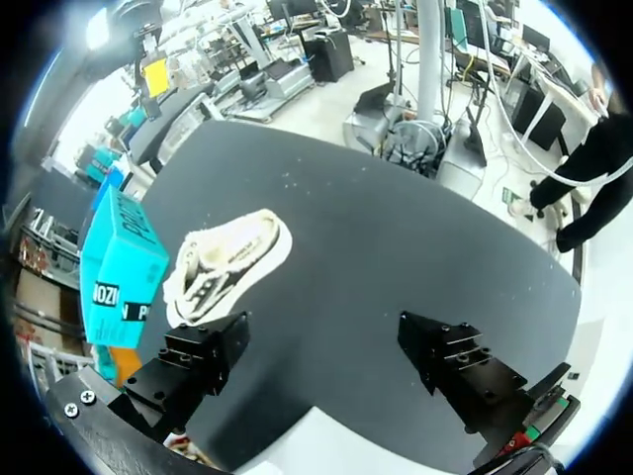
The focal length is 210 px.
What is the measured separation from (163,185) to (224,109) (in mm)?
2248

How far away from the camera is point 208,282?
22.1cm

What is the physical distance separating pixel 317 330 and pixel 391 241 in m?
0.154

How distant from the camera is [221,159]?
1.473 ft

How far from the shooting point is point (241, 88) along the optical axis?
1767 mm

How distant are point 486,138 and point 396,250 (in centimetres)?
166.0

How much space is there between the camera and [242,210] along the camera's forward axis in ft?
1.192

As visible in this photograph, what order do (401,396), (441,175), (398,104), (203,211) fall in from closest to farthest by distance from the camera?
1. (401,396)
2. (203,211)
3. (441,175)
4. (398,104)

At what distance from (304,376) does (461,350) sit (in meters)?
0.238

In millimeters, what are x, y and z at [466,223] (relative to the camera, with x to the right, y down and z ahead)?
(214, -30, 258)

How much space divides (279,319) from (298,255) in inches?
3.76

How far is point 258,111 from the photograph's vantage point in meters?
1.686

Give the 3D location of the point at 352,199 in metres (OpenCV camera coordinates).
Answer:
(0.046, -0.067, 0.315)

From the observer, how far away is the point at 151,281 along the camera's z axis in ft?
1.125

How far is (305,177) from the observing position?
35.3 centimetres

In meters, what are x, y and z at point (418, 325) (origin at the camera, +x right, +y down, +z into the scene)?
(0.044, 0.037, 0.083)

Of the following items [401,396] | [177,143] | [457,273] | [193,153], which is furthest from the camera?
[177,143]

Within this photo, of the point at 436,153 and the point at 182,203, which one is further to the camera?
the point at 436,153

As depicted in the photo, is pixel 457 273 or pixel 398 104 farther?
pixel 398 104

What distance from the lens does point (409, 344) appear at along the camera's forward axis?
0.088 m

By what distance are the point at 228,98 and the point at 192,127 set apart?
2.196 ft

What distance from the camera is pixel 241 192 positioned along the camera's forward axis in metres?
0.381

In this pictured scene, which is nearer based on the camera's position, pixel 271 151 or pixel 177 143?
pixel 271 151
